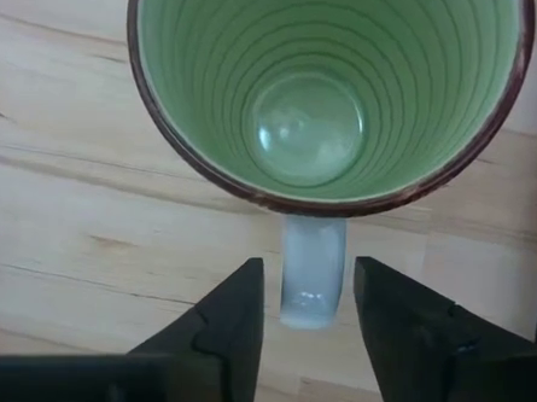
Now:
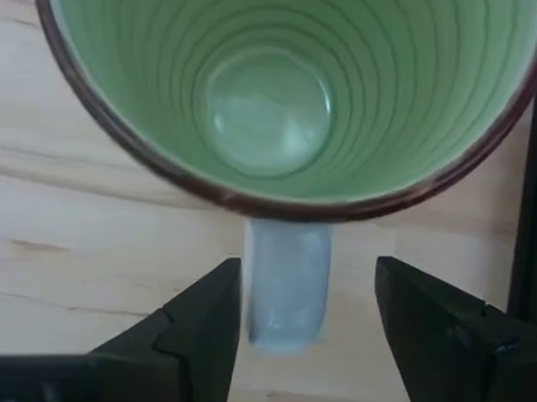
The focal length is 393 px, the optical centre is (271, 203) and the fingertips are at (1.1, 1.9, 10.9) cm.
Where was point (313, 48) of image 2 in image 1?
[347, 72]
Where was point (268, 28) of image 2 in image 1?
[307, 56]
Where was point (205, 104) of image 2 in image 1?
[252, 123]
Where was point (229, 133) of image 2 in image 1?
[272, 148]
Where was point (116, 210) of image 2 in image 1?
[175, 212]
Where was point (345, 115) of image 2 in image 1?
[375, 133]
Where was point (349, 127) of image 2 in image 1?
[378, 144]
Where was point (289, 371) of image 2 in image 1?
[323, 361]
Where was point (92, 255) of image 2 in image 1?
[153, 250]
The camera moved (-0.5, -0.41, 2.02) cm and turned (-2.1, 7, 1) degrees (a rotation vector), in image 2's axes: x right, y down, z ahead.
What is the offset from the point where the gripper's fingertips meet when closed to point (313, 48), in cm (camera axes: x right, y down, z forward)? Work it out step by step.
Match in image 1: (347, 72)
Lens distortion: small
Without the rotation = (347, 72) rotated by (2.1, -7, -1) degrees = (296, 57)
Shift in x = 296 - 313 = -17 px
Pixels from centre = 296 - 271 = 25 px
Depth = (focal length · move right - pixels from centre · move ahead) / shift = (393 · (-0.5) - 25 · 2.02) / (-17) = (-196.5 - 50.5) / (-17) = -247 / (-17) = 14.5 cm
Right of the camera = (x - centre x) · depth / focal length = (313 - 271) · 14.5 / 393 = 1.5 cm
Down from the camera = (y - centre y) · depth / focal length = (48 - 203) · 14.5 / 393 = -5.7 cm
From the fingertips = (right, down, depth) - fingertips = (1.5, -5.7, 14.5) - (1.1, 1.9, 10.9) = (0.4, -7.6, 3.6) cm
Between the fingers? no
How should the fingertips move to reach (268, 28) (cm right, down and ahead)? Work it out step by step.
Match in image 1: (307, 56)
Lens distortion: small
Without the rotation = (307, 56) rotated by (2.1, -7, -1) degrees = (256, 40)
Shift in x = 256 - 268 = -12 px
Pixels from centre = 256 - 271 = -15 px
Depth = (focal length · move right - pixels from centre · move ahead) / shift = (393 · (-0.5) - (-15) · 2.02) / (-12) = (-196.5 - (-30.3)) / (-12) = -166.2 / (-12) = 13.8 cm
Right of the camera = (x - centre x) · depth / focal length = (268 - 271) · 13.8 / 393 = -0.1 cm
Down from the camera = (y - centre y) · depth / focal length = (28 - 203) · 13.8 / 393 = -6.1 cm
From the fingertips = (right, down, depth) - fingertips = (-0.1, -6.1, 13.8) - (1.1, 1.9, 10.9) = (-1.2, -8.0, 2.9) cm
Between the fingers? no
